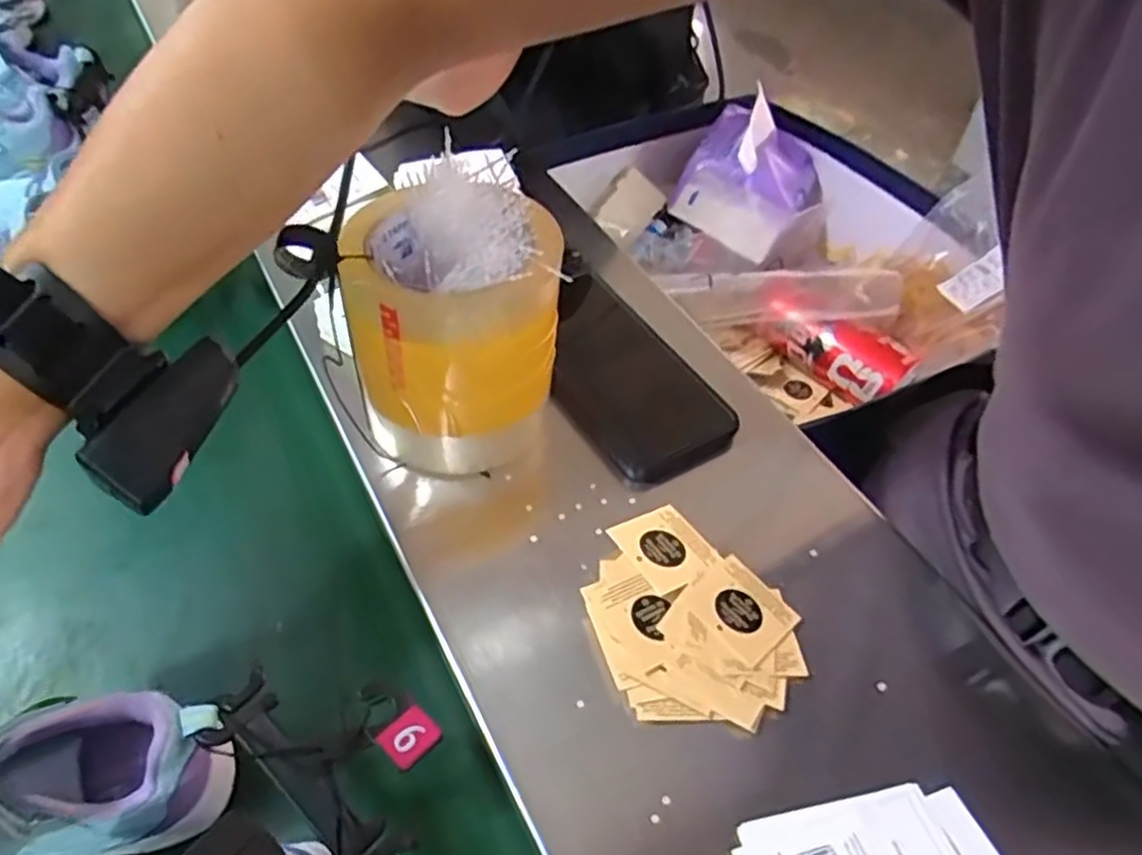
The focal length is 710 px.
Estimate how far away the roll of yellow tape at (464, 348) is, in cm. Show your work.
Edge pixels: (422, 187), (422, 473)
Actual span ≈ 14.4 cm
Apparent span = 473 - 187 = 286 px
Distance = focal length · actual span / apparent span = 710 · 14.4 / 286 = 35.7 cm
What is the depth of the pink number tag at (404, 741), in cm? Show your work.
Edge pixels: (388, 757), (432, 718)
Actual span ≈ 2.4 cm
Apparent span = √((432 - 388)² + (757 - 718)²) = 59 px
Distance = focal length · actual span / apparent span = 710 · 2.4 / 59 = 28.9 cm
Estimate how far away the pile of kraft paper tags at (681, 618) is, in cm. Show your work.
Edge pixels: (668, 504), (668, 722)
Actual span ≈ 10.4 cm
Apparent span = 722 - 504 = 218 px
Distance = focal length · actual span / apparent span = 710 · 10.4 / 218 = 33.9 cm
